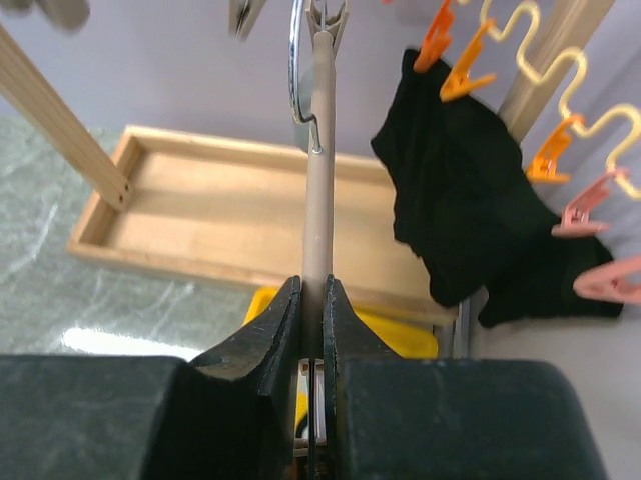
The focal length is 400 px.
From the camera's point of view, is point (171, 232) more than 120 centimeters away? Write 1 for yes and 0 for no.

0

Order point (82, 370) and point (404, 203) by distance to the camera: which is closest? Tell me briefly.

Point (82, 370) is in front.

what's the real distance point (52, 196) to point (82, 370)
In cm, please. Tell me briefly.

I'd say 78.4 centimeters.

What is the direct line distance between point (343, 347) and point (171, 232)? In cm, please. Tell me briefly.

Roughly 60.6 centimeters.

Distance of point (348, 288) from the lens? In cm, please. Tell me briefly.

Estimated at 55.4 centimeters.

